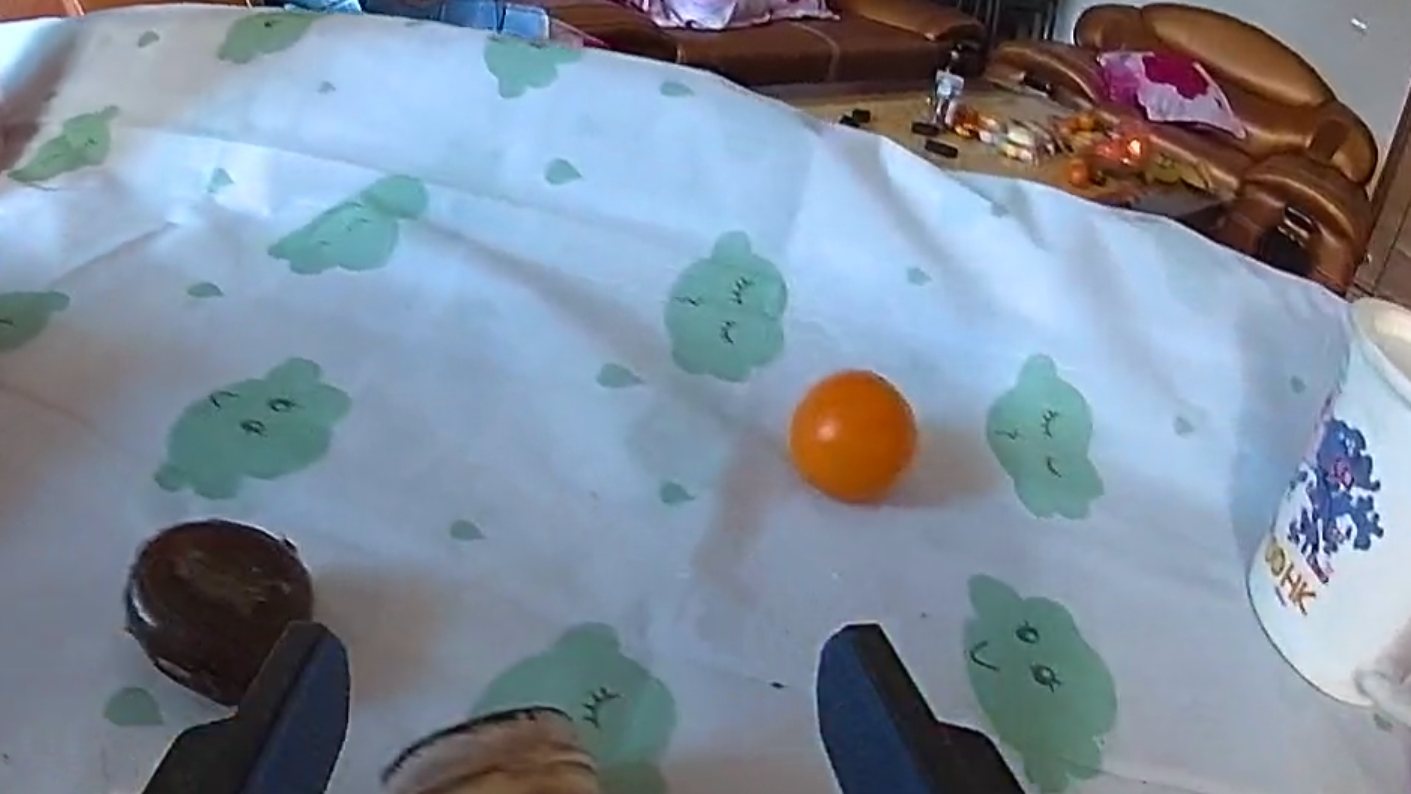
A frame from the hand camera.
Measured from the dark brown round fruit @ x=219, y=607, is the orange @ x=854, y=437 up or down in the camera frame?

up

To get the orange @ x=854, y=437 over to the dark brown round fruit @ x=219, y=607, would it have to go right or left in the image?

left

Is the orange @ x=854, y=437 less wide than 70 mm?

yes

